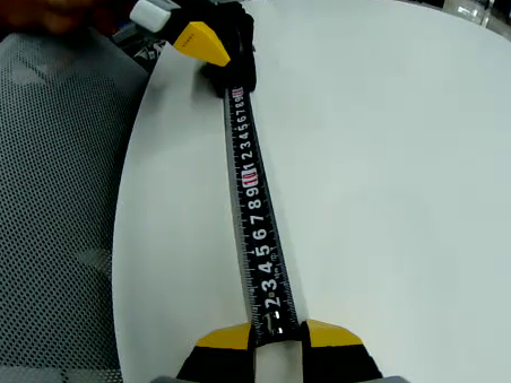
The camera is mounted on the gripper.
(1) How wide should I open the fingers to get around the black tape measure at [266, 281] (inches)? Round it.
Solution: Approximately 1 in.
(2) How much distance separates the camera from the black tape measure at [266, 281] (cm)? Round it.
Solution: Somewhere near 12 cm.
